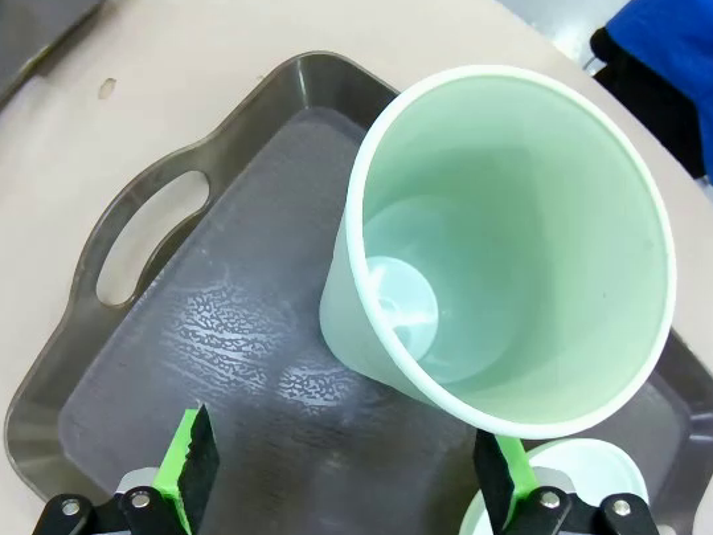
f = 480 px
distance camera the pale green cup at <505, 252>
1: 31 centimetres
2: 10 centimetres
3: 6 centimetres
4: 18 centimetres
4
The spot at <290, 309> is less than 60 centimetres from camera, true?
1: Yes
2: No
1
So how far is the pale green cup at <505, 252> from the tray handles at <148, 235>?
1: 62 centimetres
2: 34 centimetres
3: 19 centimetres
3
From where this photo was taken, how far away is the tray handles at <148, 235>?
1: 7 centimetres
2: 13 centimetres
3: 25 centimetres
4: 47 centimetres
3
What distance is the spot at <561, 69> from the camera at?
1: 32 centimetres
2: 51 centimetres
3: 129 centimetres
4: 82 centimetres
1
